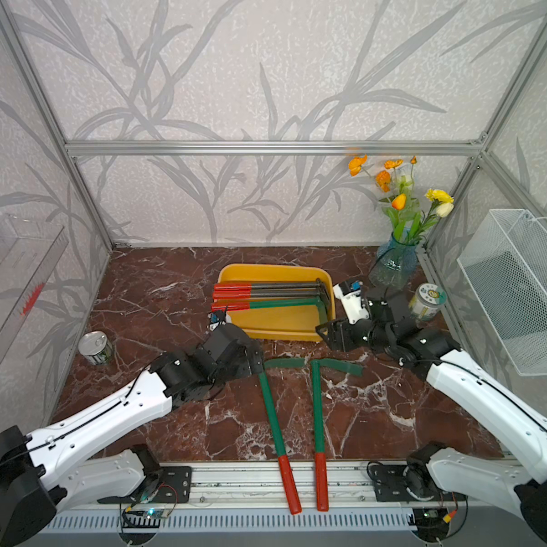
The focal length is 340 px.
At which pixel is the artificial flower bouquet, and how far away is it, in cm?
(409, 219), 96.6 cm
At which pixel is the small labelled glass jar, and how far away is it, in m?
(425, 302), 0.976 m
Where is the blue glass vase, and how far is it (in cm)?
(394, 264), 101.9 cm
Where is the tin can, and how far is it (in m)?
(94, 345), 0.919 m
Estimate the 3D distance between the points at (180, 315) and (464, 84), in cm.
100.0
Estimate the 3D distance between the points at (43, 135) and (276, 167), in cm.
65.1
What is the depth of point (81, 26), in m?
0.756
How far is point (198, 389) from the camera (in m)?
0.538
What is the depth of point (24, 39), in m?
0.771
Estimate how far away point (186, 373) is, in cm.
53.0
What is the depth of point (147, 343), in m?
0.986
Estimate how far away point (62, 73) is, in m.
0.827
